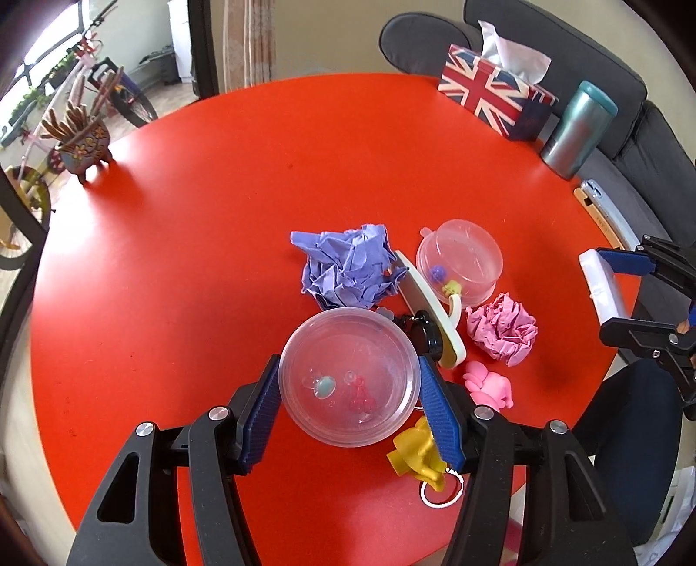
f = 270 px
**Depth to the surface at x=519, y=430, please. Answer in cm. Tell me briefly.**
The distance between the lens and the surface at x=519, y=430 is 6.8 cm.

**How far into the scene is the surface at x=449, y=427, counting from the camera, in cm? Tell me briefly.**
The surface at x=449, y=427 has a depth from the camera of 7.3 cm.

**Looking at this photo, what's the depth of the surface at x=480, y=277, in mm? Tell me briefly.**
In camera coordinates, the surface at x=480, y=277 has a depth of 149 mm.

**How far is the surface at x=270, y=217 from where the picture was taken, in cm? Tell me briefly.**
Seen from the camera, the surface at x=270, y=217 lies at a depth of 17.7 cm.

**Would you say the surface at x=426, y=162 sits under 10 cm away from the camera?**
No

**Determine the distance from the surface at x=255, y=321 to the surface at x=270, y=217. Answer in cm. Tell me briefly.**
The surface at x=270, y=217 lies at a distance from the surface at x=255, y=321 of about 7.7 cm.

